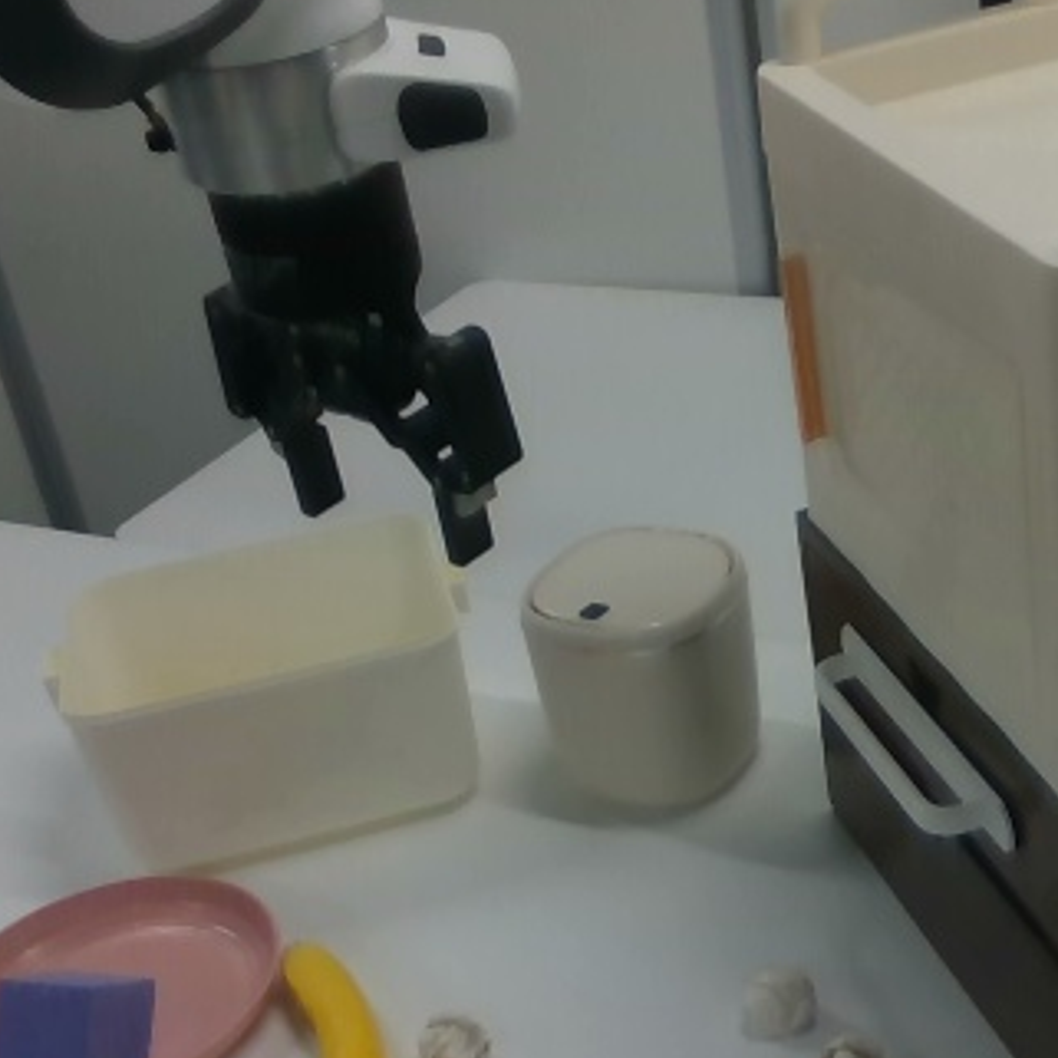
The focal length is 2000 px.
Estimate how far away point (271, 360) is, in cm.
87.0
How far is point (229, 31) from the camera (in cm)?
69.4
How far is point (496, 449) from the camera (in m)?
0.801
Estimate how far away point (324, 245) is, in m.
0.755
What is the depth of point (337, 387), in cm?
80.4
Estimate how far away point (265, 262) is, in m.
0.760
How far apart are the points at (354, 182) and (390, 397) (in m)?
0.084
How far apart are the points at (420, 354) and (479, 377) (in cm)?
2.5
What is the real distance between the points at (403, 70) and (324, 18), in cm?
3.3
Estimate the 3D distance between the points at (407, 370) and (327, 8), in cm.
14.1
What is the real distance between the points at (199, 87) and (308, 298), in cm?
8.7
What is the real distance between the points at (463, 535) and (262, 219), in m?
0.151
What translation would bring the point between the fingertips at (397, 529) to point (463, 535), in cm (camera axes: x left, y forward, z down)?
-3.4, -4.0, 0.7
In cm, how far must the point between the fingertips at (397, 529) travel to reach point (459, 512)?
5.8
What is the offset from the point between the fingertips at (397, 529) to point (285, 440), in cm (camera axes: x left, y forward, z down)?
4.9, 0.2, -3.9
